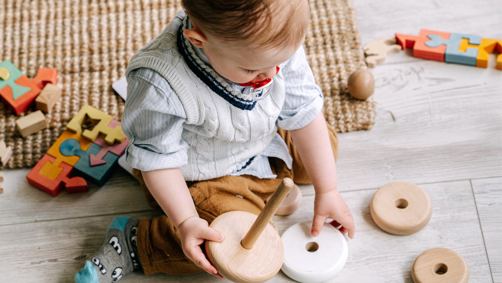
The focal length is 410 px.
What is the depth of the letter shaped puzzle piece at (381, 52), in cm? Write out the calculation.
Edge pixels: (365, 59), (396, 41)
Physical size ≈ 8.5 cm
Size in pixels = sqrt((396 - 365)^2 + (59 - 41)^2) = 36 px
Depth = focal length * physical size / size in pixels = 410 * 8.5 / 36 = 96.8 cm
